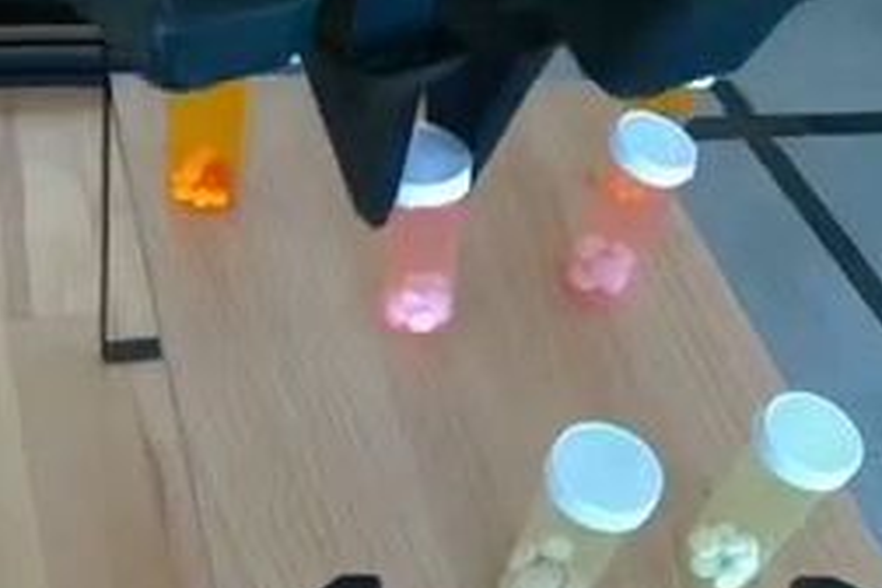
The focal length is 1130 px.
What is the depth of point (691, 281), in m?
0.397
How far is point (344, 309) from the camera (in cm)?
35.1
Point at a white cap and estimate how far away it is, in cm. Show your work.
Pixel: (603, 474)
Edges: (550, 451), (656, 505)
Span in the image = √((656 - 550)² + (505 - 451)²) = 119 px
Physical span ≈ 2.7 cm
Depth = focal length × physical span / span in the image = 1130 × 2.7 / 119 = 25.6 cm
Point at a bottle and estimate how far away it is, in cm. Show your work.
Pixel: (645, 166)
Edges: (588, 306), (666, 119)
Span in the image = √((666 - 588)² + (306 - 119)²) = 203 px
Physical span ≈ 6.6 cm
Depth = focal length × physical span / span in the image = 1130 × 6.6 / 203 = 36.7 cm
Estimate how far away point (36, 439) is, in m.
0.470
